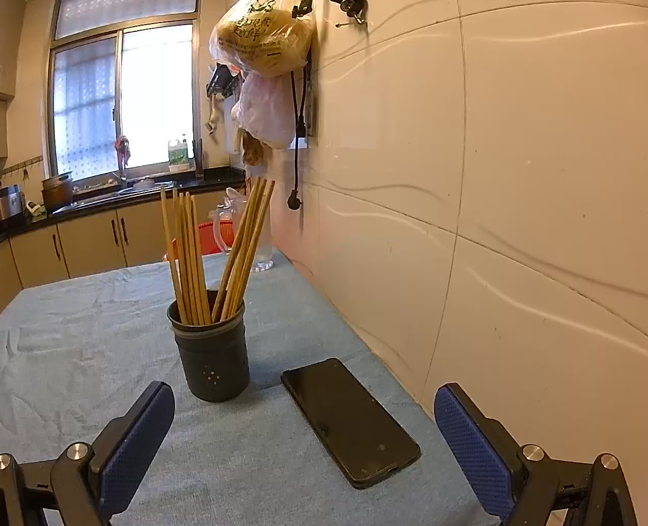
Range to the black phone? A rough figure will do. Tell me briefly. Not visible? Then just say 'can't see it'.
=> Close to 28 cm.
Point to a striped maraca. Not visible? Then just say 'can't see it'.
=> can't see it
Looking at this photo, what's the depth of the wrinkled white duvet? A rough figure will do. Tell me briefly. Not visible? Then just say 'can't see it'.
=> can't see it
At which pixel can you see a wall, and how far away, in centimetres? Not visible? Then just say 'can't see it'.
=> (541,246), 27 cm
